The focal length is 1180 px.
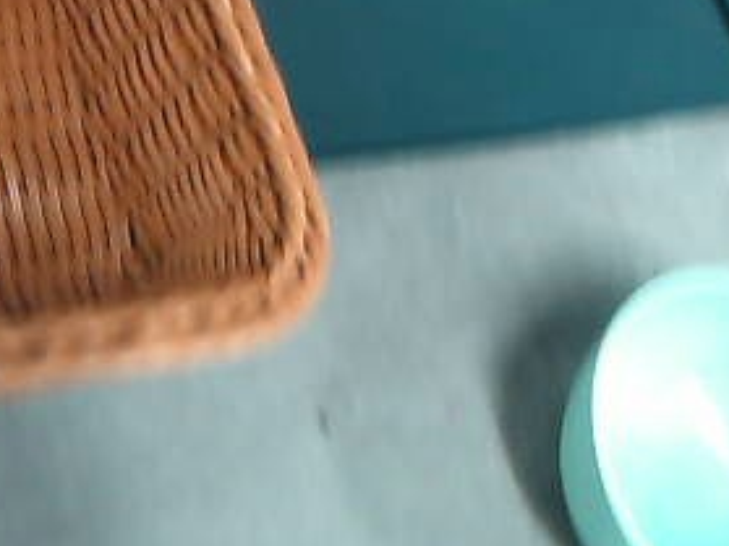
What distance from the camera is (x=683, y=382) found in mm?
415

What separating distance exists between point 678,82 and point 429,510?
22.6 cm

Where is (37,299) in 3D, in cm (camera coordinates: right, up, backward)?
(-8.9, -0.8, -34.3)

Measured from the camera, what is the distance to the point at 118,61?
1.199 feet

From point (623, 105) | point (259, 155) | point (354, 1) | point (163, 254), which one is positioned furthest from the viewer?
point (623, 105)

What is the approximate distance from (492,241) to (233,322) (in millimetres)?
141

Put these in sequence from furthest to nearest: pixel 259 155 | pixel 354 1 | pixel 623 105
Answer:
pixel 623 105
pixel 354 1
pixel 259 155

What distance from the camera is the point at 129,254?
35.8cm

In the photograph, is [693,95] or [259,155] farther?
[693,95]

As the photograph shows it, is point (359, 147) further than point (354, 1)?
No

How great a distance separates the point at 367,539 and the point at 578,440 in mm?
69

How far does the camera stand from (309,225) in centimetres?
31.7

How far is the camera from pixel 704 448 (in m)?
0.41

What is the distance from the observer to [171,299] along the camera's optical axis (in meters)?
0.29

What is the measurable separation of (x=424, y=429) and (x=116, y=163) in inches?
4.77

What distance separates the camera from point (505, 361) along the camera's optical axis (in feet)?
1.29

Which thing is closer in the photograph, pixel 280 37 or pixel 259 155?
pixel 259 155

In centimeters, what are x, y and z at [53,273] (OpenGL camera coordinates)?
(-8.5, -0.1, -34.7)

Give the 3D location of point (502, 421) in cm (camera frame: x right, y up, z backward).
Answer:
(4.5, -4.9, -38.4)

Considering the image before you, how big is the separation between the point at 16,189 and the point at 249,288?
3.57 inches

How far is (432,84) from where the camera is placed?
0.43m

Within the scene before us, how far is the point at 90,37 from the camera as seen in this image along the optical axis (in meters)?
0.38

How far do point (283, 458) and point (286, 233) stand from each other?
7.3 centimetres
